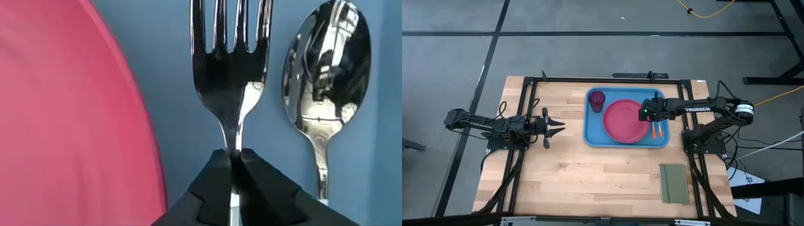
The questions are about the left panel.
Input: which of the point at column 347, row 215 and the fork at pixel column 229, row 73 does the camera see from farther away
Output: Farther: the point at column 347, row 215
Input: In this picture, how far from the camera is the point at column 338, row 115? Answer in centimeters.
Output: Roughly 11.7cm.
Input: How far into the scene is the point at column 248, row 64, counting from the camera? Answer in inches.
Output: It's 4.1in away.
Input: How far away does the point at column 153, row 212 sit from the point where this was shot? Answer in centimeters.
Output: Estimated at 11.0cm.
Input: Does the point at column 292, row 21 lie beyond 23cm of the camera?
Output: No.
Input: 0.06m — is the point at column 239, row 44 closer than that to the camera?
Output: No.
